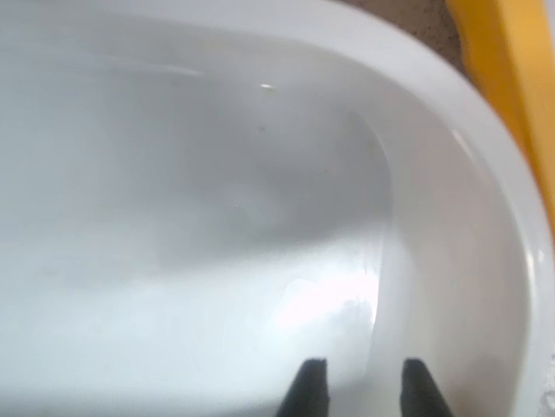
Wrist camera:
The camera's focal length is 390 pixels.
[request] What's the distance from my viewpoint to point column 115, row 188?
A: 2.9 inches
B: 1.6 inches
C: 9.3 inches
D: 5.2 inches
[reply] D
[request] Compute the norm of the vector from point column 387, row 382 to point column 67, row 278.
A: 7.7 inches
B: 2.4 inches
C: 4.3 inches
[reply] C
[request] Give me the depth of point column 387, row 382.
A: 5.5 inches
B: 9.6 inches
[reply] A
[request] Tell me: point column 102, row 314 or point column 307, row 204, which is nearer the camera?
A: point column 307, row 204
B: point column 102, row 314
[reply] A
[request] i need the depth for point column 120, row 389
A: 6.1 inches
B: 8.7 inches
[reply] A
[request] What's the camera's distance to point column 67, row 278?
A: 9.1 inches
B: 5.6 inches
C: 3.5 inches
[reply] B
